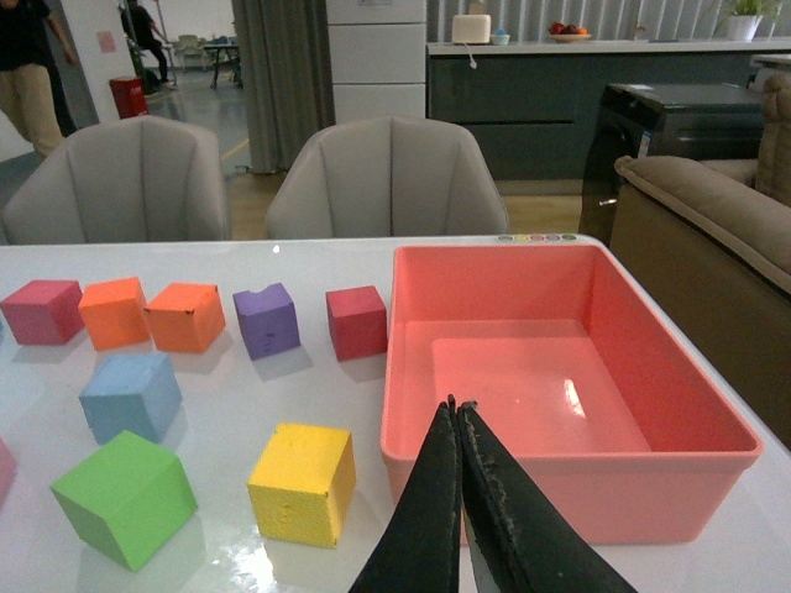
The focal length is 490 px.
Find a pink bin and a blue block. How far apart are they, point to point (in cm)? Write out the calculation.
Pink bin: at (539, 332), depth ≈ 60.2 cm
Blue block: at (132, 394), depth ≈ 42.9 cm
Difference in the image plane ≈ 40.9 cm
Depth difference = 60.2 − 42.9 = 17.3 cm
Distance = √(difference in the image plane² + depth difference²) = √(40.9² + 17.3²) = 44.4 cm
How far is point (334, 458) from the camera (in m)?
0.365
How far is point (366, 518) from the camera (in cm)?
39.1
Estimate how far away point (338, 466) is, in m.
0.363
